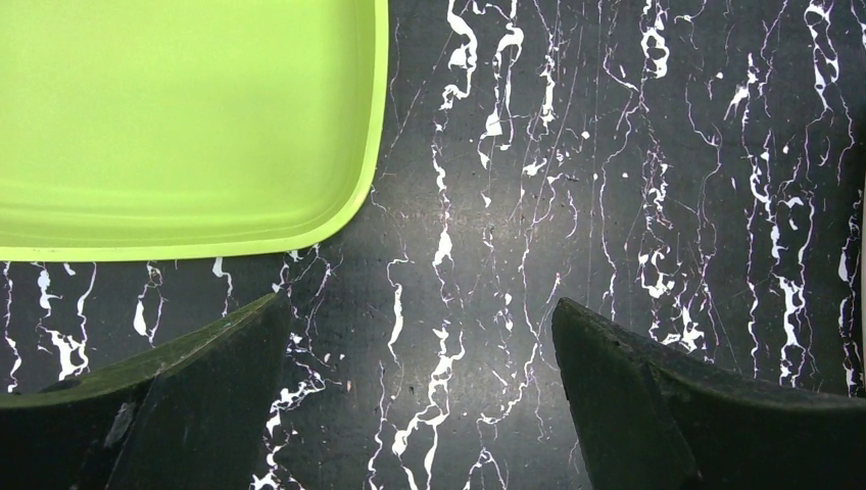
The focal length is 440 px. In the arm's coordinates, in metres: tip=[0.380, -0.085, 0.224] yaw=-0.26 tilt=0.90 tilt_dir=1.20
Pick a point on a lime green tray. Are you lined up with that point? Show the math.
Lime green tray: pixel (193, 107)
Where the gripper would land if lowered vertically: (391, 276)
Gap right in the picture ≈ -0.152 m
Gap up in the picture ≈ 0.132 m
Picture right, in the arm's axes = (cos(yaw), sin(yaw)) = (cos(-0.26), sin(-0.26)) = (0.966, -0.257)
Picture up, in the arm's axes = (-sin(yaw), cos(yaw)) = (0.257, 0.966)
Move = gap right × picture right + gap up × picture up = -0.152 × (0.966, -0.257) + 0.132 × (0.257, 0.966) = (-0.113, 0.167) m
Goal = tip + move = (0.380, -0.085) + (-0.113, 0.167) = (0.267, 0.082) m
Distance to move = √((-0.113)² + 0.167²) = 0.202 m
Lined up (within 0.02 m)? 0.202 ≥ 0.02, so no
